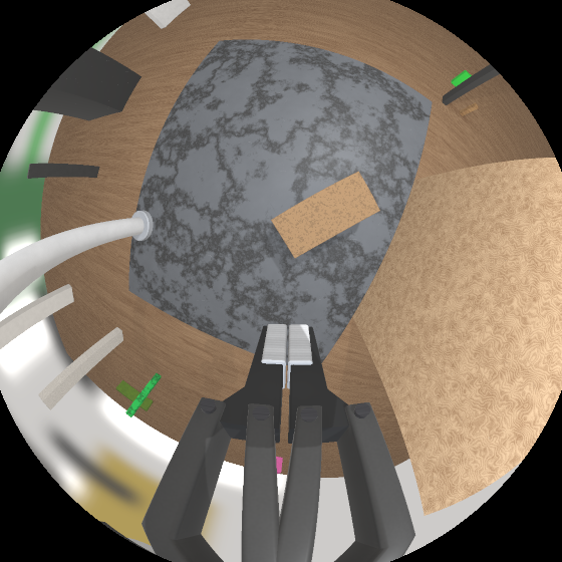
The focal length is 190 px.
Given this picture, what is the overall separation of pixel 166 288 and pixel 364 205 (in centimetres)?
55.6

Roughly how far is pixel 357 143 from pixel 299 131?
0.449 ft

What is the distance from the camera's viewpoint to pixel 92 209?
1.051 m

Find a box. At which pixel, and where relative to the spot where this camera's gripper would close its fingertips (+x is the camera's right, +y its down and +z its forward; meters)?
[325, 214], offset (0.074, -0.143, 0.220)

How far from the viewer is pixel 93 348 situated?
3.457ft

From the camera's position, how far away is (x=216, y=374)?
1.440 metres

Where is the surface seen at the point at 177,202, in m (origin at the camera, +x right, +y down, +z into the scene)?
(-0.271, -0.205, 0.408)

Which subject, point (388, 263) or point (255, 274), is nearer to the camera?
point (255, 274)

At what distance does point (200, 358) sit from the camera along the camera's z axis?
54.93 inches

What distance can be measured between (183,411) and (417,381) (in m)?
2.620

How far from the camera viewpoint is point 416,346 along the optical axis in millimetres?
515

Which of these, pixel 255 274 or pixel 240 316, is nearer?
pixel 255 274

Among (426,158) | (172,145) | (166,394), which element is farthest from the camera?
(166,394)

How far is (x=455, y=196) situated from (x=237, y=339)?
0.993 meters

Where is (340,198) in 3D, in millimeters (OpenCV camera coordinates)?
(104, -144, 292)

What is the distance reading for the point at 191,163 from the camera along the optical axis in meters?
0.372

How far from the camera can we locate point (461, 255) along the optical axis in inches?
16.73

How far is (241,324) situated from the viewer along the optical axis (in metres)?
0.501
